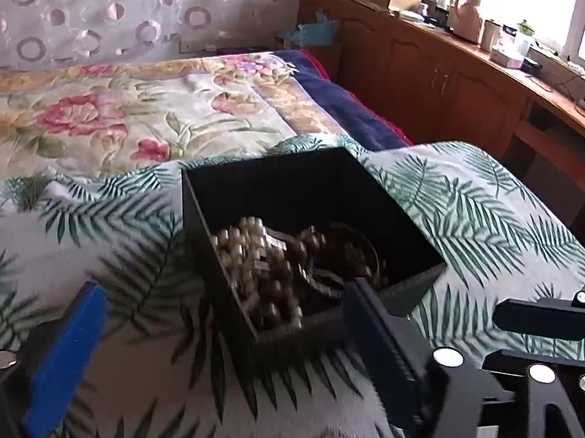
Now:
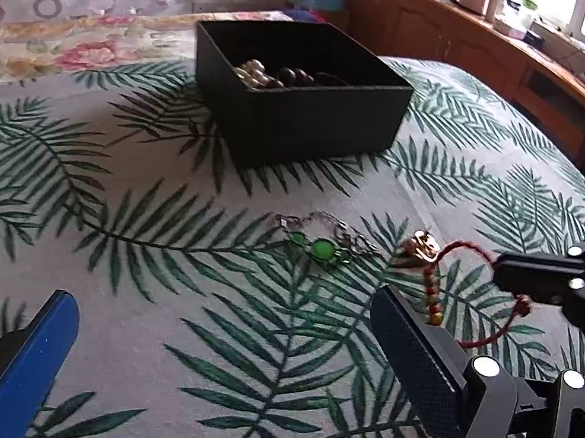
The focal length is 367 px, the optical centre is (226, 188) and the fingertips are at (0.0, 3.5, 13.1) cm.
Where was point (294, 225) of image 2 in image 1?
out of view
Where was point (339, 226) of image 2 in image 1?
out of view
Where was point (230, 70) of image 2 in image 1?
[220, 268]
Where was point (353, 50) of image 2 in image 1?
[376, 195]
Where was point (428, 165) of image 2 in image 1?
[449, 325]
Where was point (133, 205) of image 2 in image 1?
out of view
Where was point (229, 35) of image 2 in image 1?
[222, 181]
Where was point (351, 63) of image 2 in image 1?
[372, 210]
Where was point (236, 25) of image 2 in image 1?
[229, 170]
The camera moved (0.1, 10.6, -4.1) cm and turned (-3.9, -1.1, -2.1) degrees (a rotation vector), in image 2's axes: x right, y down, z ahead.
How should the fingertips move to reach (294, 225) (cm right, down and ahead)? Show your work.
Same point in image 1: out of view, so can't triangulate
Depth by eye ≈ 20.0 cm
Right of the camera = (x - centre x) · depth / focal length = (294 - 226) · 20.0 / 367 = 3.7 cm
Down from the camera = (y - centre y) · depth / focal length = (225 - 188) · 20.0 / 367 = 2.0 cm
Offset = (right, down, depth) - fingertips = (3.7, 2.0, 20.0) - (0.0, 3.5, 13.1) = (3.7, -1.5, 6.9) cm
If I closed now, would that point be between the fingertips? no
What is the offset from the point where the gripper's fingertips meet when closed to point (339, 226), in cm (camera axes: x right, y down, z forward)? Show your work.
Same point in image 1: out of view, so can't triangulate
Depth by eye ≈ 20.1 cm
Right of the camera ≈ 6.4 cm
Down from the camera ≈ 2.2 cm
Offset = (right, down, depth) - fingertips = (6.4, 2.2, 20.1) - (0.0, 3.5, 13.1) = (6.4, -1.3, 7.0) cm
If I closed now, would that point be between the fingertips? no
